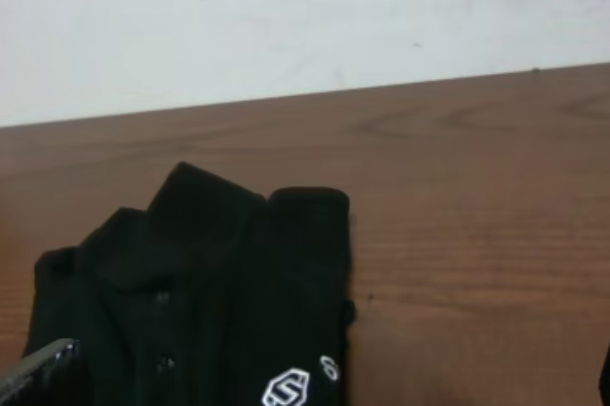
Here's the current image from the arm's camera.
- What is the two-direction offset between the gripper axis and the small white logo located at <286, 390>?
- Left: 2.2 cm / down: 12.3 cm.
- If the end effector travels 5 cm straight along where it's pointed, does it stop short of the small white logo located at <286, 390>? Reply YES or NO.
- YES.
